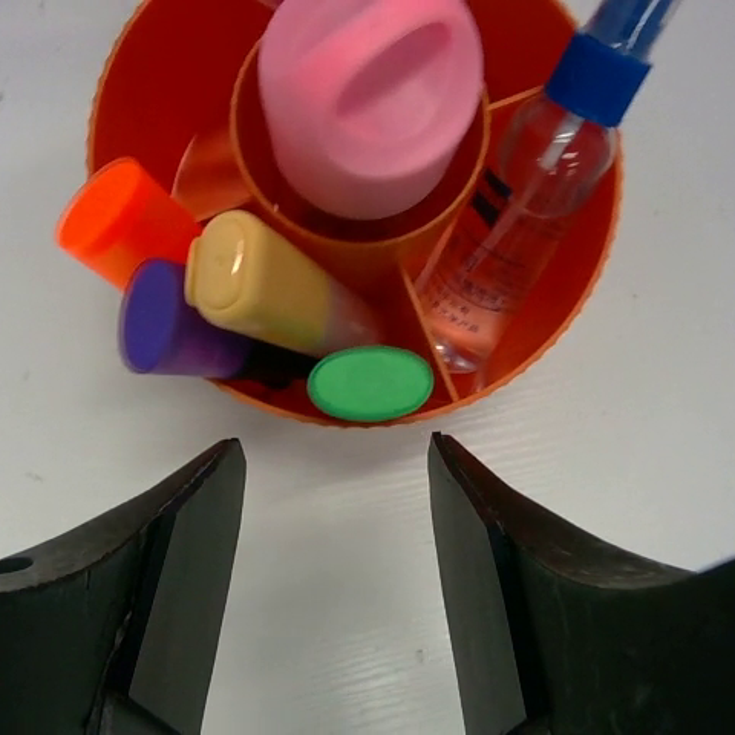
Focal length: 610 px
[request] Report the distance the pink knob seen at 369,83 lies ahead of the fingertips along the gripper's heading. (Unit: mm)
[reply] 24 mm.
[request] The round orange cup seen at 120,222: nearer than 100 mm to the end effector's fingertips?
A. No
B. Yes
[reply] B
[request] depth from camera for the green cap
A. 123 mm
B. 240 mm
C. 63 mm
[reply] A
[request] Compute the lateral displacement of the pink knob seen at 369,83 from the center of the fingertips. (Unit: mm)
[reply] Right: 8 mm.
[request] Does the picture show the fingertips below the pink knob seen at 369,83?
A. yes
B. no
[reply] A
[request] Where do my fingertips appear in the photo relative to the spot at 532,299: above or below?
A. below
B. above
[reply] A
